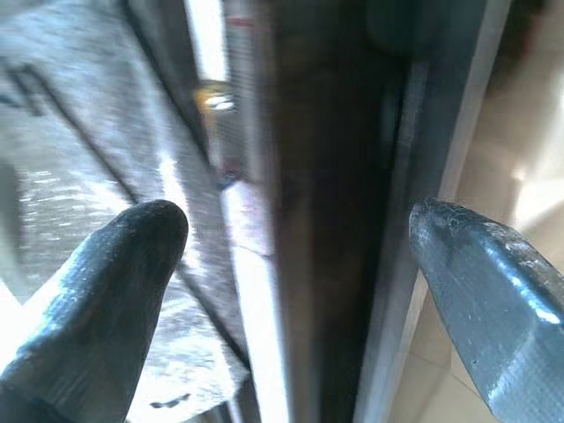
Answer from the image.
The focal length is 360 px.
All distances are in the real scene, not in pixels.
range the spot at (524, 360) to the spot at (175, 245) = 8 centimetres
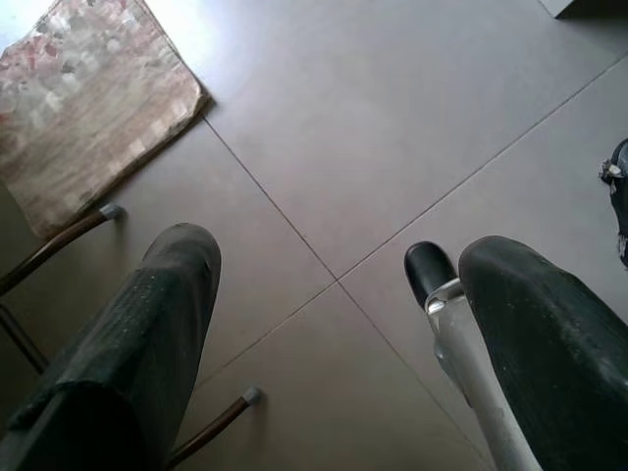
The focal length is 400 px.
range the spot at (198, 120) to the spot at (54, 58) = 28 centimetres
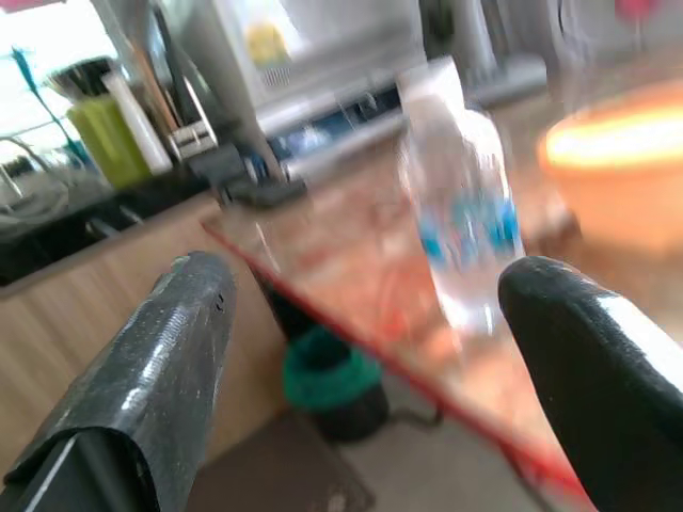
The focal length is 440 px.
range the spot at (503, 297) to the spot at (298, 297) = 28 centimetres
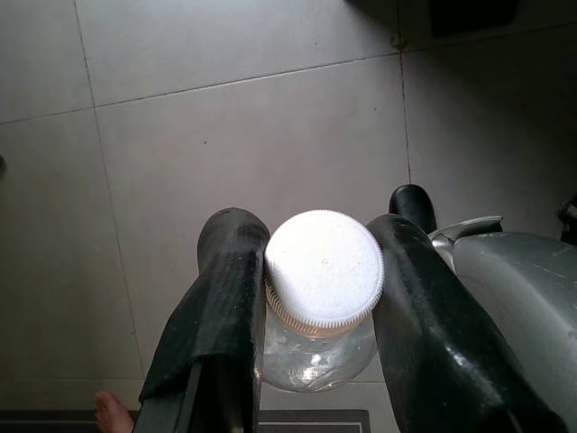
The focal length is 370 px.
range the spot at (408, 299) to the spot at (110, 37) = 81 centimetres
